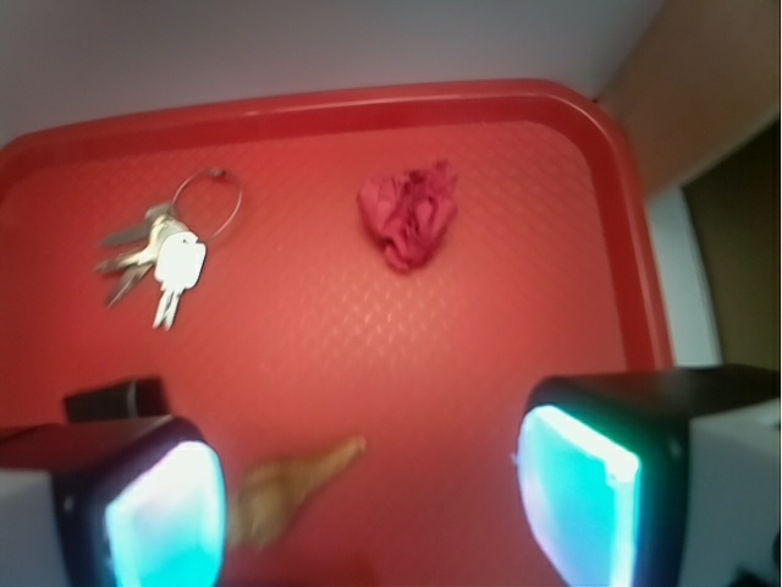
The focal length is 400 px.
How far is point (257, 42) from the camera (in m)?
0.192
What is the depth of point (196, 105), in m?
0.228
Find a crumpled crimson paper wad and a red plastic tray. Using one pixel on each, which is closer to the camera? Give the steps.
Crumpled crimson paper wad: at (411, 214), depth: about 19.1 cm
Red plastic tray: at (616, 182), depth: about 21.2 cm
Compare the depths: 19.1 < 21.2
Closer to the camera: crumpled crimson paper wad
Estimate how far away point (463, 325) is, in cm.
21.4
